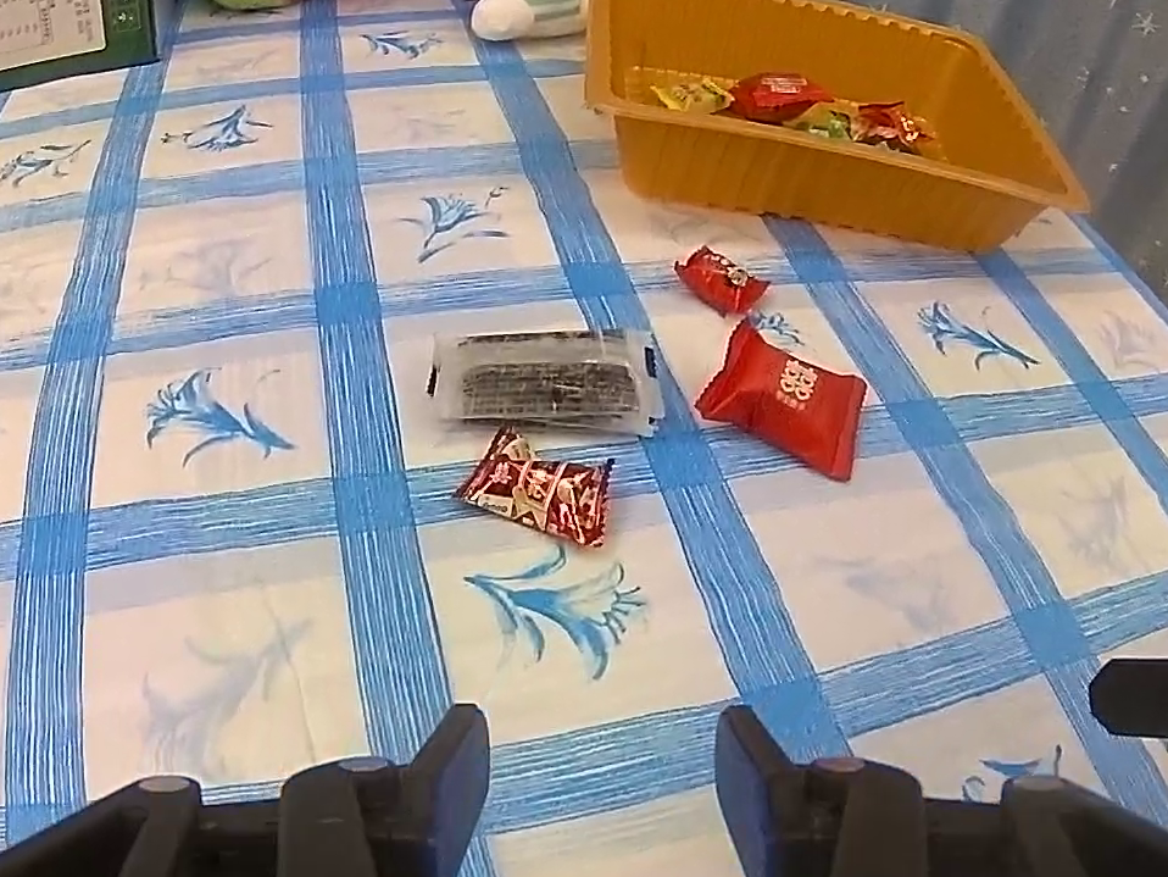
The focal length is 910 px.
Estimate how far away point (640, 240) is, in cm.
43.9
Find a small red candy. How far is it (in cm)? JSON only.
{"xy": [722, 278], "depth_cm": 40.3}
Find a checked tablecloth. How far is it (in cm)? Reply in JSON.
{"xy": [143, 489], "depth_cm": 30.5}
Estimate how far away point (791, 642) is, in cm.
30.4
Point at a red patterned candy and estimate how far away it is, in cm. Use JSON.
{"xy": [539, 489], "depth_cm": 31.7}
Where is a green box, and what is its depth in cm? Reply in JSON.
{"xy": [21, 4], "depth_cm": 44.0}
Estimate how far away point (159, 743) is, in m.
0.248
